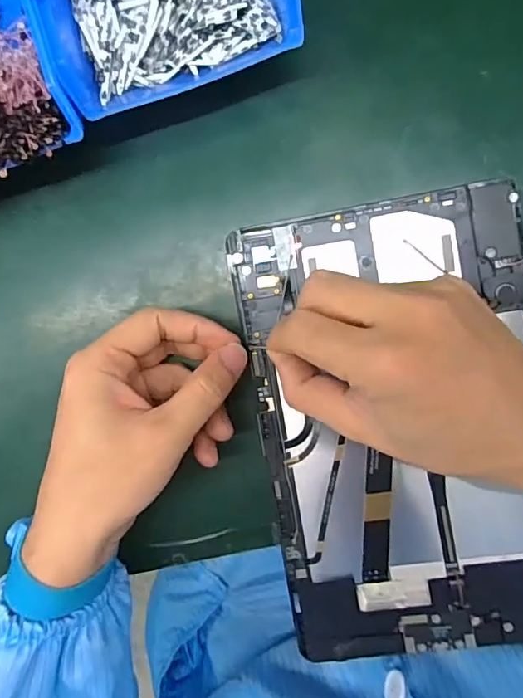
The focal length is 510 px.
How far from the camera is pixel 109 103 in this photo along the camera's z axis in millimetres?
267

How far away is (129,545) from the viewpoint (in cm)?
31.6

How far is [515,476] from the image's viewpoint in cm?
21.3

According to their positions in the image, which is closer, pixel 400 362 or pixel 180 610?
pixel 400 362

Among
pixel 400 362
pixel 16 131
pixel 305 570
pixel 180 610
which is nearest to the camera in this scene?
pixel 400 362

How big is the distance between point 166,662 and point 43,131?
16.74 inches

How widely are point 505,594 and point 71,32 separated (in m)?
0.379

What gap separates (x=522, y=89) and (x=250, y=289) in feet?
0.617

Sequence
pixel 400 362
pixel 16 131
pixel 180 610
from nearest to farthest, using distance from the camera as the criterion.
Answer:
pixel 400 362, pixel 16 131, pixel 180 610

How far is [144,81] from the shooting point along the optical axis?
0.275 metres

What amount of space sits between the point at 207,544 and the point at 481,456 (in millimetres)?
182

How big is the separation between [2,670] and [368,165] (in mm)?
313

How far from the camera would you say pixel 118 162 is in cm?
30.0

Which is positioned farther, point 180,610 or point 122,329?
point 180,610

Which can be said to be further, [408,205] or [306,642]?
[306,642]

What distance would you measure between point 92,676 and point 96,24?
340mm

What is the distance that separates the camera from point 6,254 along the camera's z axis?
30.6cm

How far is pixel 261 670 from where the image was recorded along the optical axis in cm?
35.8

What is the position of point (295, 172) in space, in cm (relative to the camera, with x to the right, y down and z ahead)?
(1.9, -10.4, 29.0)

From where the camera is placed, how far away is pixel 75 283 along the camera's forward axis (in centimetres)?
31.0

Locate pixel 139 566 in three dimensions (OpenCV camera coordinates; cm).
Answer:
(-7.5, 13.2, 31.7)

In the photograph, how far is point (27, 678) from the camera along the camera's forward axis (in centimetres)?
24.4

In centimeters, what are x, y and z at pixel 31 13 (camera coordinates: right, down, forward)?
(-10.9, -15.8, 22.6)
